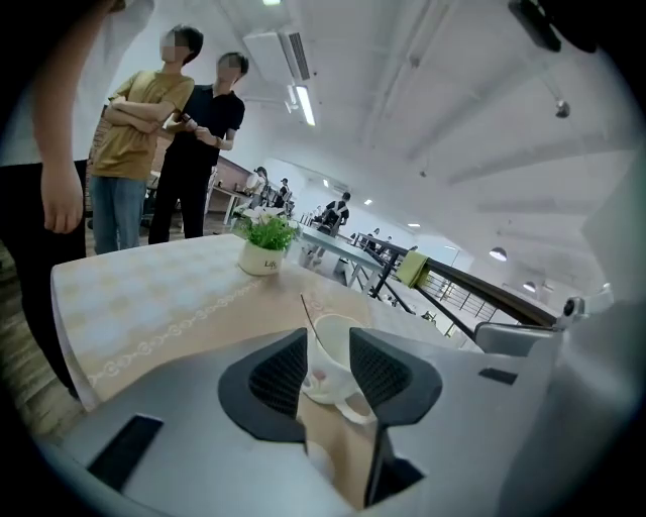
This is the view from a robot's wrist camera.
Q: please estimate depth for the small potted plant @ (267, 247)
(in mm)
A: Depth: 370 millimetres.
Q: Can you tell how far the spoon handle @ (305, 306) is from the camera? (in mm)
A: 341 millimetres.
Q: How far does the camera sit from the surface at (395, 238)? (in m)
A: Roughly 4.986 metres from the viewpoint.
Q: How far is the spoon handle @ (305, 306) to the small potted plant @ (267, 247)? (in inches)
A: Close to 6.7 inches.
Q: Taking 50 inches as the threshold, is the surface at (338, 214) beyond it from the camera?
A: Yes.
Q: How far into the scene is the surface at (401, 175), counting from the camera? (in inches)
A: Somewhere near 144.5 inches.
